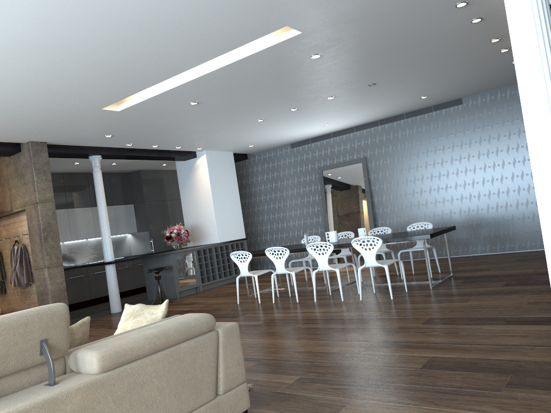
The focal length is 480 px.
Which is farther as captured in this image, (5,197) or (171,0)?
(5,197)

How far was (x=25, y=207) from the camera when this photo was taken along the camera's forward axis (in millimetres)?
7581

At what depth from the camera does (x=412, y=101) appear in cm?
876

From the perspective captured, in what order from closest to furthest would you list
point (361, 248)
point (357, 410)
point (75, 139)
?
point (357, 410)
point (361, 248)
point (75, 139)

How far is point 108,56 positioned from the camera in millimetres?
4600

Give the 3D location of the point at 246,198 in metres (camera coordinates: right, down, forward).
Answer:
(-0.74, -0.21, 12.26)

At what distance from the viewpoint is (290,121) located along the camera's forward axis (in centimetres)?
888

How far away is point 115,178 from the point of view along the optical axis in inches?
461

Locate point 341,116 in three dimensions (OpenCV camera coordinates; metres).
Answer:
(1.25, -1.72, 9.08)

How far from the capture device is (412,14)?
4700 mm

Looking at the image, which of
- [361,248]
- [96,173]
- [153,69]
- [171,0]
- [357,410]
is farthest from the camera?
[96,173]

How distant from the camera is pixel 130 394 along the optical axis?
2316mm

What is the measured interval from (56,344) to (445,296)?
4623 mm

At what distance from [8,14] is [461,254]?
27.2ft

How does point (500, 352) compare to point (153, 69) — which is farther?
point (153, 69)

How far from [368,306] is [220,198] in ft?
18.5

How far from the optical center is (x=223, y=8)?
396cm

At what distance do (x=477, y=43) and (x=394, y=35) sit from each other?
4.59 feet

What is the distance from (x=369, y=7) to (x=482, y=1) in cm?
118

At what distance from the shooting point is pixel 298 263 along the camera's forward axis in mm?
11445

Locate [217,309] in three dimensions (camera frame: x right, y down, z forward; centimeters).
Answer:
(-88, 158, 730)

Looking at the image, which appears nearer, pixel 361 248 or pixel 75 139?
pixel 361 248

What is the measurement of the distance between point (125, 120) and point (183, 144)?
2.51 m
